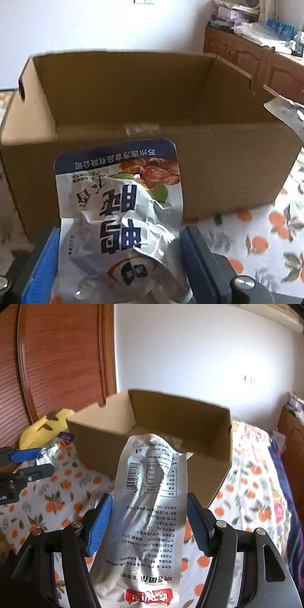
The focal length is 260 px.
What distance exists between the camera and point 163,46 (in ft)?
6.838

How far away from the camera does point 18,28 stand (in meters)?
1.555

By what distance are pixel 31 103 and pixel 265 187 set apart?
11.42 inches

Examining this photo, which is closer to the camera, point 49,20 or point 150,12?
point 49,20

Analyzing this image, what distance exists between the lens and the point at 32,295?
69mm

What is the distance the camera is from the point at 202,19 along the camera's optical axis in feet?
6.744

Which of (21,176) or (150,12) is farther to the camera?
(150,12)

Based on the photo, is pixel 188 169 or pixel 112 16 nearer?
pixel 188 169

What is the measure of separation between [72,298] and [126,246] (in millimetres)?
34

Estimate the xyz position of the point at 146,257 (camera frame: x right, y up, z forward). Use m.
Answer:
(-0.002, -0.042, 0.100)

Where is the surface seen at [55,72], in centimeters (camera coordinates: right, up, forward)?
(-14.1, 12.0, 35.8)

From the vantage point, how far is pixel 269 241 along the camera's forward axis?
268 millimetres

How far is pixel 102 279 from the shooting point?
10.1cm

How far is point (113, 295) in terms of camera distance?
0.331 ft

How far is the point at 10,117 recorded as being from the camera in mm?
196

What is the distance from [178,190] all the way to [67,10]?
1929mm

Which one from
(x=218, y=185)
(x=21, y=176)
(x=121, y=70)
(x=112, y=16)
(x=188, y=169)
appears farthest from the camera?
(x=112, y=16)

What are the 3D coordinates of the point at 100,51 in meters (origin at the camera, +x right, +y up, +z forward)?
(-0.074, 0.150, 0.364)

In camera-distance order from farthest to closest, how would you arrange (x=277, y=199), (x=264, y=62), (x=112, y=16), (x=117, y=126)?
(x=112, y=16)
(x=264, y=62)
(x=117, y=126)
(x=277, y=199)

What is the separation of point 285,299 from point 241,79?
341mm

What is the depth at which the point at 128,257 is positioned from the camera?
0.100 metres

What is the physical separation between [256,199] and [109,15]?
1884mm

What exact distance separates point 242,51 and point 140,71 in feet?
5.457
